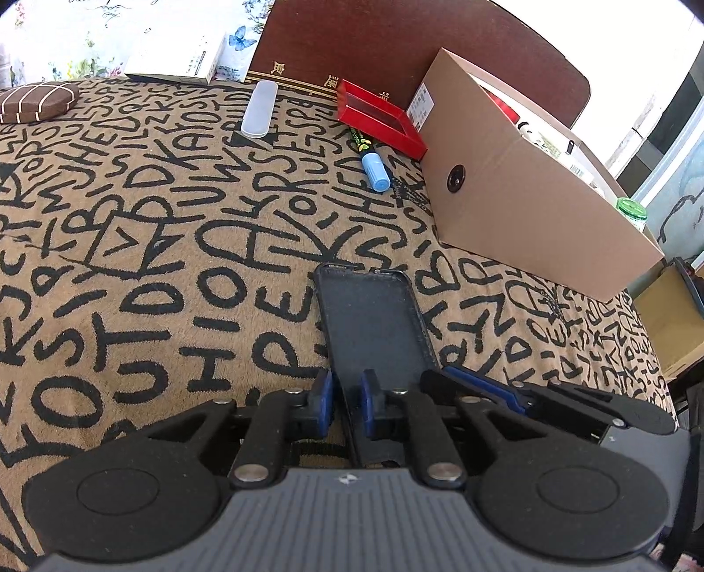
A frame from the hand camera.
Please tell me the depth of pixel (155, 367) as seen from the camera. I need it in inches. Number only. 5.2
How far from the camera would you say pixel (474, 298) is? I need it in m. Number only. 0.238
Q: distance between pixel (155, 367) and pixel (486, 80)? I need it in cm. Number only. 48.1
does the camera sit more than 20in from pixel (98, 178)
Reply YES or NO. NO.
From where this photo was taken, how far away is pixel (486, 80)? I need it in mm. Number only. 343
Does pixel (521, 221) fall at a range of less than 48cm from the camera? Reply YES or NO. YES.
